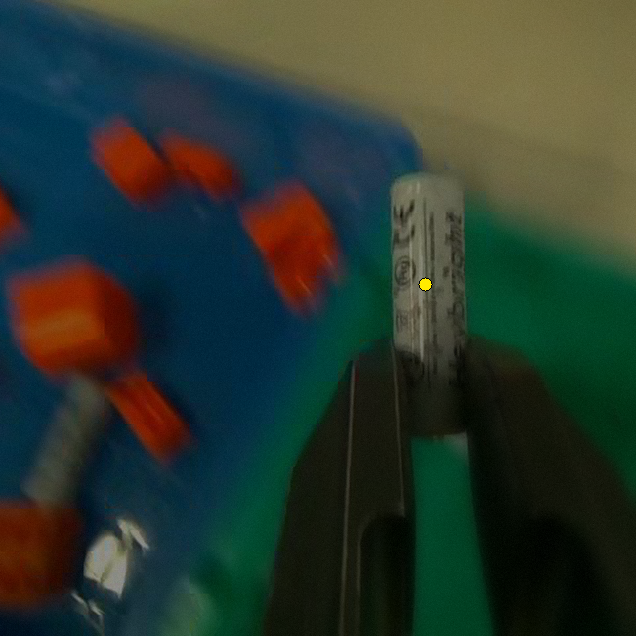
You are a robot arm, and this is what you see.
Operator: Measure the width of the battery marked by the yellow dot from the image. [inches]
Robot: 0.5 inches
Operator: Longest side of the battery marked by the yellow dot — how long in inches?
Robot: 1.9 inches
